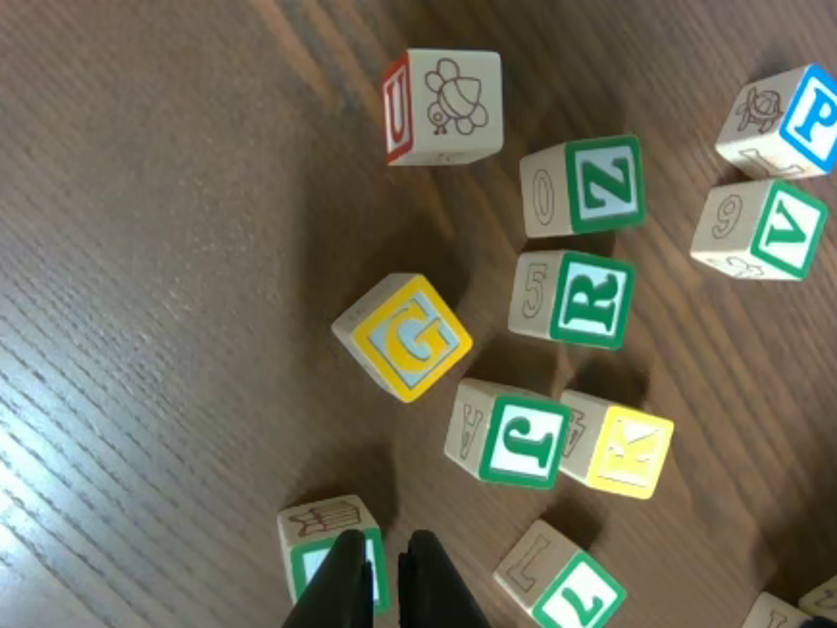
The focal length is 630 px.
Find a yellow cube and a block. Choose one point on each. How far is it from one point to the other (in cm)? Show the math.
Yellow cube: pixel (618, 440), depth ≈ 22.1 cm
Block: pixel (401, 330), depth ≈ 19.4 cm
Difference in the image plane ≈ 8.7 cm
Depth difference = 22.1 − 19.4 = 2.7 cm
Total distance = √(difference in the image plane² + depth difference²) = √(8.7² + 2.7²) = 9.1 cm
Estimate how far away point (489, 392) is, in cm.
21.2
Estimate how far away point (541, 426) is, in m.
0.211
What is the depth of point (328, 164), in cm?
21.0
